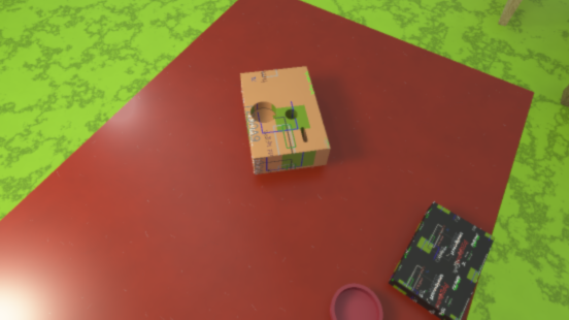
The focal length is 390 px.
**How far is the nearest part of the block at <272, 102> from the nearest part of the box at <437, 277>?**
15.9cm

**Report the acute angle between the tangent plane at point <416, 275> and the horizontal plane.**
0°

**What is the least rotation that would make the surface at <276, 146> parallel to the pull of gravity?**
90°

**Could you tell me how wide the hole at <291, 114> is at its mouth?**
2.0cm

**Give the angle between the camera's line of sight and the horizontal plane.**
59°

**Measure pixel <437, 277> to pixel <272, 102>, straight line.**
33.5cm

